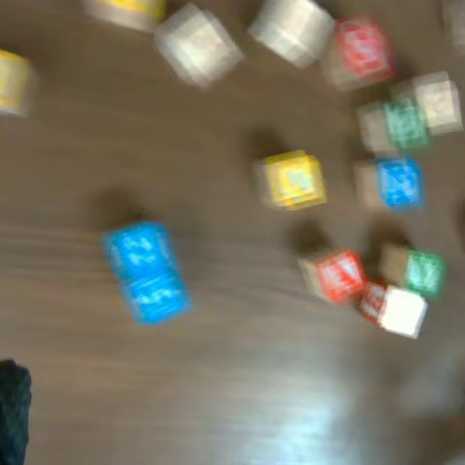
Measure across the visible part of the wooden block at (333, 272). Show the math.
Actual span ≈ 3.9 cm
Opposite edges: (325, 251), (344, 301)
Span in pixels = sqrt((344 - 325)^2 + (301 - 251)^2) = 53 px
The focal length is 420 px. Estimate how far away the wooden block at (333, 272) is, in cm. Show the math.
Depth = focal length * actual span / span in pixels = 420 * 3.9 / 53 = 30.9 cm
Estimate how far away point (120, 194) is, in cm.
28.8
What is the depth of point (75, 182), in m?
0.281
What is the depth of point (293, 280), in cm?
32.5
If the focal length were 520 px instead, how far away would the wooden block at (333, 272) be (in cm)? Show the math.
Depth = focal length * actual span / span in pixels = 520 * 3.9 / 53 = 38.3 cm
